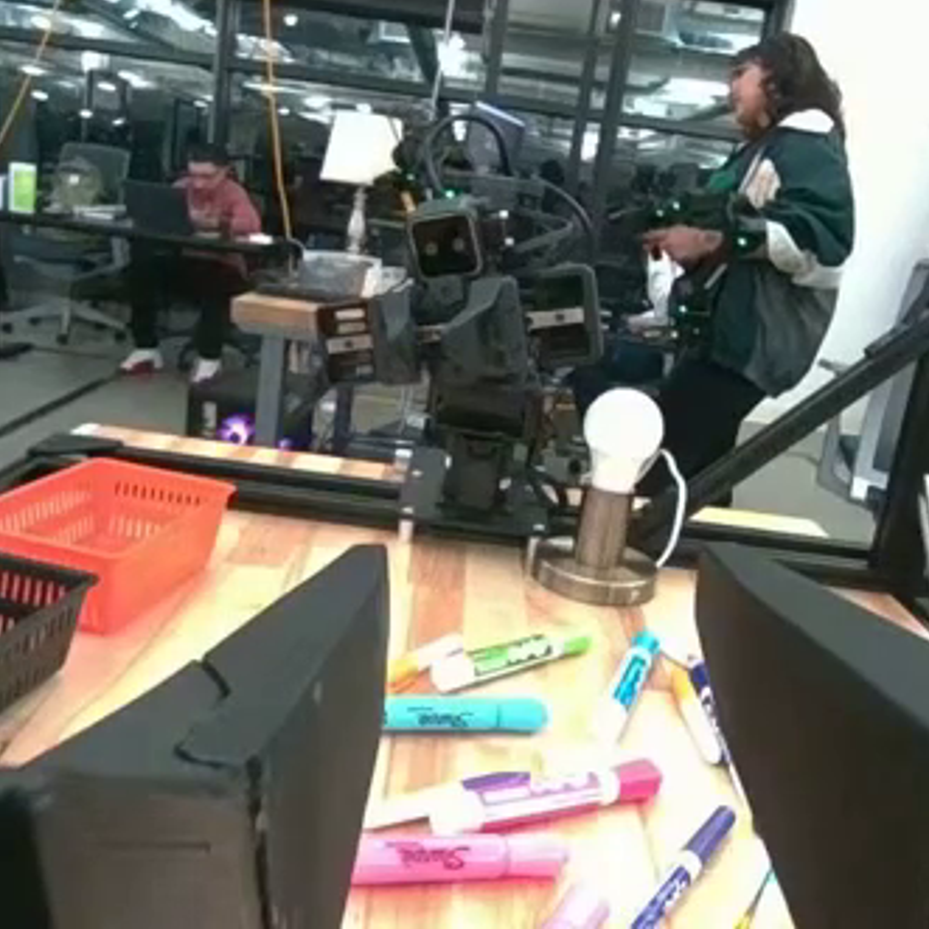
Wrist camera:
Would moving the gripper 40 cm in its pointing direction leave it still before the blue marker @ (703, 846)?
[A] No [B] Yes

A

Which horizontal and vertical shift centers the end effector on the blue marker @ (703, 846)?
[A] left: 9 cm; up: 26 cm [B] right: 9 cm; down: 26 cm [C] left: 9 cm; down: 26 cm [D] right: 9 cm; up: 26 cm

B

